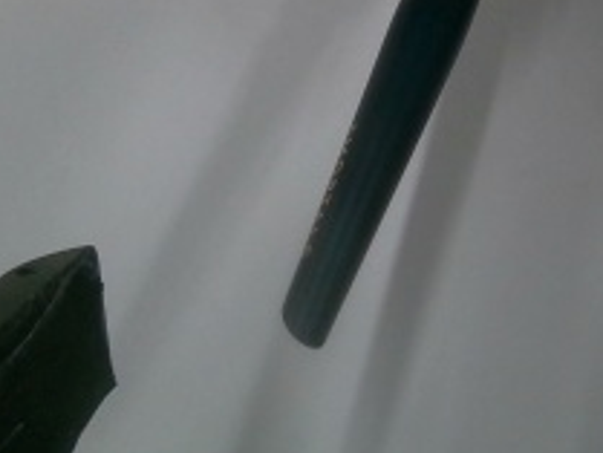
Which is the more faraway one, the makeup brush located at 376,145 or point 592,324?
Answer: Point 592,324.
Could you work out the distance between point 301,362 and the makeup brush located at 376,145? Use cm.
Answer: 7.2 cm.
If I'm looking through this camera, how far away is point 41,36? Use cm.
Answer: 22.2 cm.
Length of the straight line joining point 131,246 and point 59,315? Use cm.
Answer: 11.4 cm.
